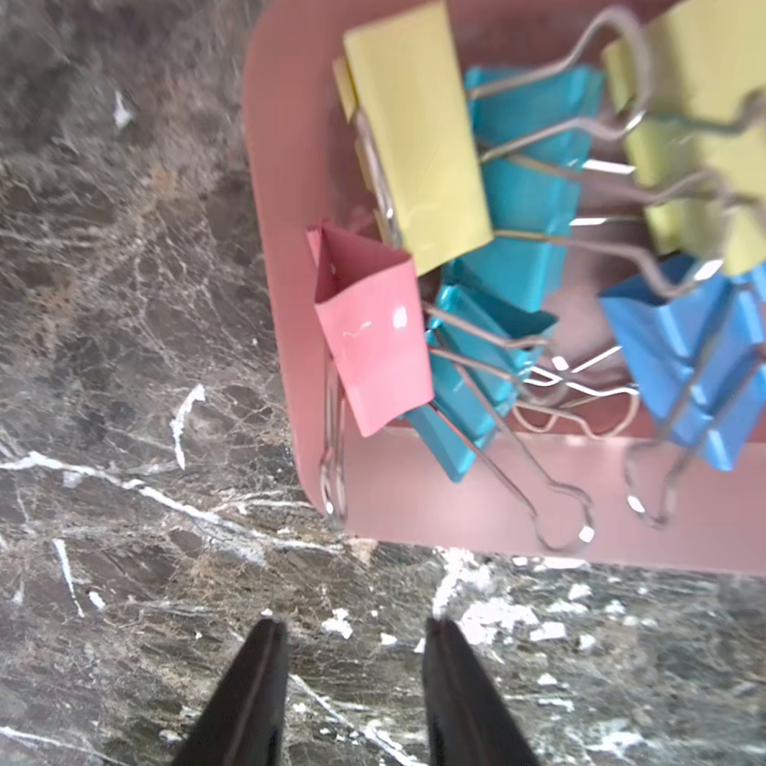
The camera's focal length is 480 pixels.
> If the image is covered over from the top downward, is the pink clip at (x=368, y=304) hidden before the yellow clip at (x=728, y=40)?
no
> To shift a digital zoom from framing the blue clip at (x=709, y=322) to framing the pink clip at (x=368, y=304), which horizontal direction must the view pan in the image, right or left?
left
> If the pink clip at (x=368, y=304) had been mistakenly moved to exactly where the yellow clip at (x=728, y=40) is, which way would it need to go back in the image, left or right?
left
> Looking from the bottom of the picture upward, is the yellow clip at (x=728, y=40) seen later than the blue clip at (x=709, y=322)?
yes
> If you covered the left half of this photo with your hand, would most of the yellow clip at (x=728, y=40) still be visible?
yes
